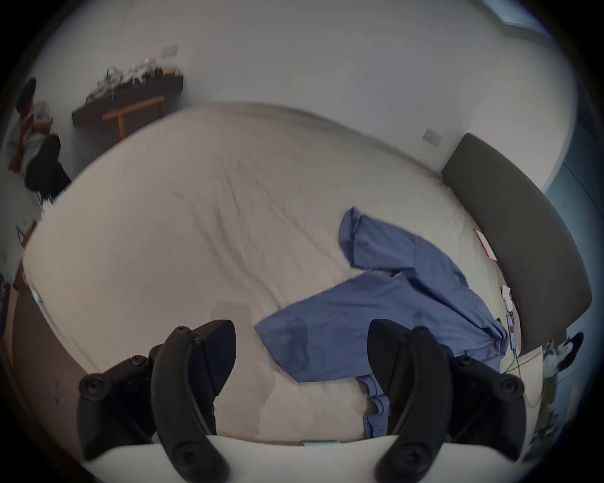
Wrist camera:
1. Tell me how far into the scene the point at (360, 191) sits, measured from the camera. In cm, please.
50.5 cm, roughly.
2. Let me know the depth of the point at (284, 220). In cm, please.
Close to 34.3 cm.
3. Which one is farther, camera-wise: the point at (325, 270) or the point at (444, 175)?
The point at (444, 175) is further.
